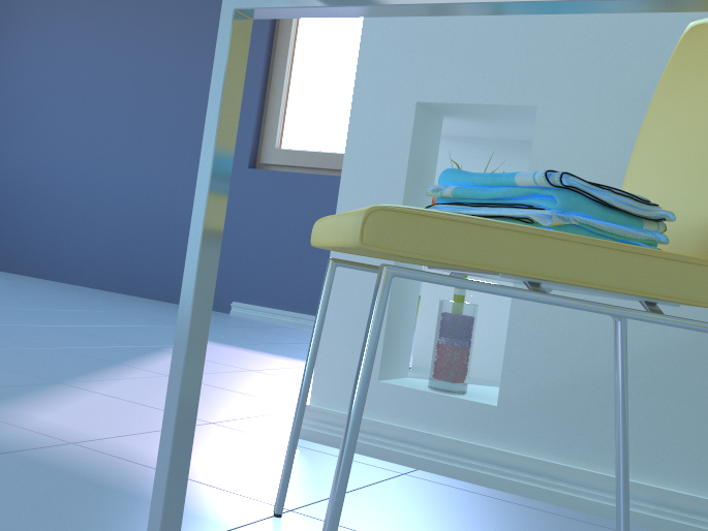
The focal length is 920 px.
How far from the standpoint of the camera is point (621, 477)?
3.94 feet

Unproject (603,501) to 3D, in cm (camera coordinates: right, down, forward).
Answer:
(37, 35, 141)

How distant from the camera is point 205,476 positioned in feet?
4.23

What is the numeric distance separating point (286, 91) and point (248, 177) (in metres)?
0.46

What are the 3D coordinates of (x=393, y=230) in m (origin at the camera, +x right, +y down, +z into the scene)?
(0.03, -0.03, 0.78)

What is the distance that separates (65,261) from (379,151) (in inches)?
145

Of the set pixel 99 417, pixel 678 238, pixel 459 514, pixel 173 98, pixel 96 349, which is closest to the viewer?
pixel 678 238

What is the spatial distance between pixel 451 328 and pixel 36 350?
1191 millimetres

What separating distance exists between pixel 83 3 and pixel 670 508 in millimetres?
4519

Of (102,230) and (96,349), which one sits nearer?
(96,349)

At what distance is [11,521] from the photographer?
3.21 ft

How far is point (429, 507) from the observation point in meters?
1.31

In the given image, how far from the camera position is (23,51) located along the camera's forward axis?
521 cm

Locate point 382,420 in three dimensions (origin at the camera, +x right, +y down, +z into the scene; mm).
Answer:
(49, 268, 1595)

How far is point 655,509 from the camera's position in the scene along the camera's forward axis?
1.37 m

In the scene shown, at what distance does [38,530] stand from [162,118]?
155 inches

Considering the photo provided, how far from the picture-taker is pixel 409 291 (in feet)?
5.51

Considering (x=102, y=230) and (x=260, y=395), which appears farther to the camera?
(x=102, y=230)

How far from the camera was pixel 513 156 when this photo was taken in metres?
1.89

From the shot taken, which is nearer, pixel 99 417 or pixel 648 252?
pixel 648 252

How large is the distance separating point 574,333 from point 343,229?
2.25ft

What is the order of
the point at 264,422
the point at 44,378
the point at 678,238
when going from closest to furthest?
the point at 678,238, the point at 264,422, the point at 44,378

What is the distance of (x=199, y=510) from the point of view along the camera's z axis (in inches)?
44.2
